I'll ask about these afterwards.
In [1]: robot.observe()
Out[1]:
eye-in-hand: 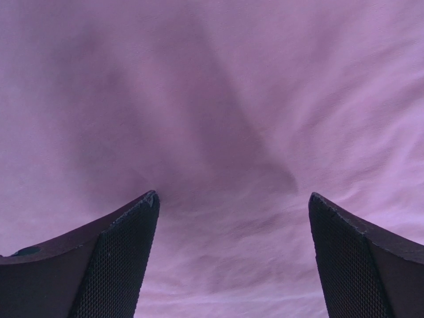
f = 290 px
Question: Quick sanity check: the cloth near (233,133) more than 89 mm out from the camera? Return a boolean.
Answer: True

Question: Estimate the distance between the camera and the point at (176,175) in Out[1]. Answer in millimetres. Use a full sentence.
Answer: The image puts the point at (176,175) in Out[1] at a depth of 149 mm.

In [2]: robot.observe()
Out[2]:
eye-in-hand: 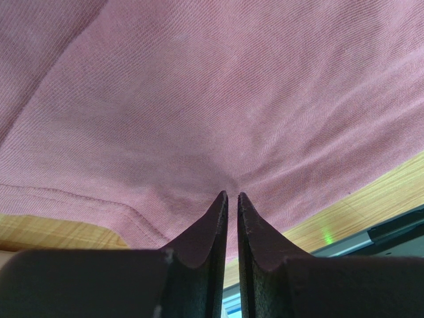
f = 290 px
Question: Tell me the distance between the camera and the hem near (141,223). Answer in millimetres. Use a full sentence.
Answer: The estimated depth of the hem near (141,223) from the camera is 154 mm.

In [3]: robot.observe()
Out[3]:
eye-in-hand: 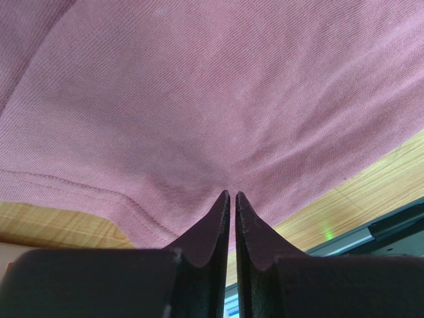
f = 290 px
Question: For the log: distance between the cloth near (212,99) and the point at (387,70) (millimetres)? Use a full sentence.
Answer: Measured in 3D, the distance from the cloth near (212,99) to the point at (387,70) is 69 mm.

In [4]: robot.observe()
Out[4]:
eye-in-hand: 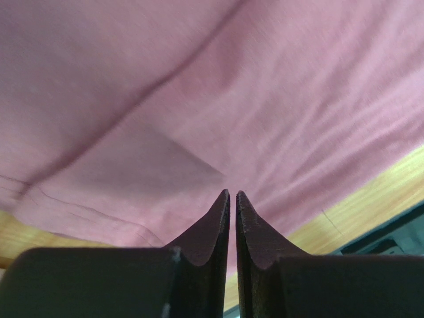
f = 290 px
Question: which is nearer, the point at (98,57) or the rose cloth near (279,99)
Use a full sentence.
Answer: Checking the point at (98,57) against the rose cloth near (279,99), the one with less depth is the point at (98,57).

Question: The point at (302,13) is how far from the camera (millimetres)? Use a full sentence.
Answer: The point at (302,13) lies at roughly 110 mm from the camera.

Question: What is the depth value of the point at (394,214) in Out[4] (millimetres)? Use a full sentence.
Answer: The point at (394,214) in Out[4] sits 257 mm from the camera.

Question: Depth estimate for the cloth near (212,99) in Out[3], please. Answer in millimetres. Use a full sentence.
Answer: By my estimate, the cloth near (212,99) in Out[3] is 110 mm from the camera.

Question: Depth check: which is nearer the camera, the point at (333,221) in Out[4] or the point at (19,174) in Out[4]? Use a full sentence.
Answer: Checking the point at (333,221) in Out[4] against the point at (19,174) in Out[4], the one with less depth is the point at (19,174) in Out[4].

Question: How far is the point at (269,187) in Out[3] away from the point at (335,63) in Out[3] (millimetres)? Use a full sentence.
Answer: The point at (269,187) in Out[3] and the point at (335,63) in Out[3] are 74 mm apart.

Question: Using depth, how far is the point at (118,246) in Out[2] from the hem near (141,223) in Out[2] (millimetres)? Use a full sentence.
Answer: Going straight from the point at (118,246) in Out[2] to the hem near (141,223) in Out[2] covers 57 mm.

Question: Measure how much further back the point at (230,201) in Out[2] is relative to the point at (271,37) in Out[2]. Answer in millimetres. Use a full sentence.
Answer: The point at (230,201) in Out[2] is farther from the camera than the point at (271,37) in Out[2] by 68 mm.

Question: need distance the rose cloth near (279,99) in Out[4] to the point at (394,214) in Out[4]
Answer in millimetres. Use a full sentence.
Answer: Between the rose cloth near (279,99) in Out[4] and the point at (394,214) in Out[4], the distance is 201 mm.

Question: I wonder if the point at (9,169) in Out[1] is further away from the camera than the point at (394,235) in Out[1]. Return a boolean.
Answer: True

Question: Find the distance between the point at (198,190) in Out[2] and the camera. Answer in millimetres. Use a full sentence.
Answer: The point at (198,190) in Out[2] lies at roughly 148 mm from the camera.

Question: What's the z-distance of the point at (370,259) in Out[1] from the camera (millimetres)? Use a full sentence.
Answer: The distance from the camera to the point at (370,259) in Out[1] is 77 mm.

